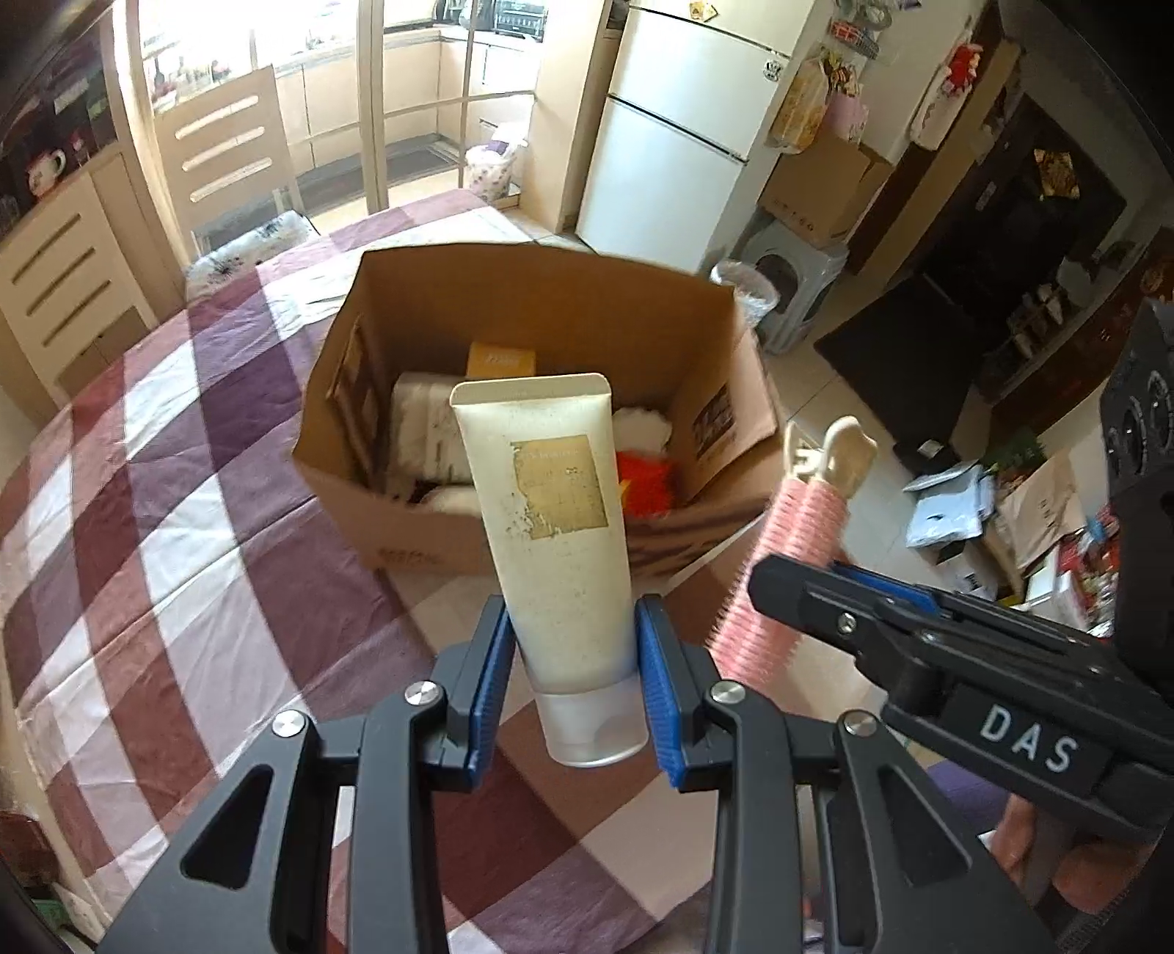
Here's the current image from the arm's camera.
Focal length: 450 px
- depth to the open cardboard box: 25 cm
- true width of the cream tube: 3 cm
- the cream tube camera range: 11 cm
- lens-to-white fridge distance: 99 cm
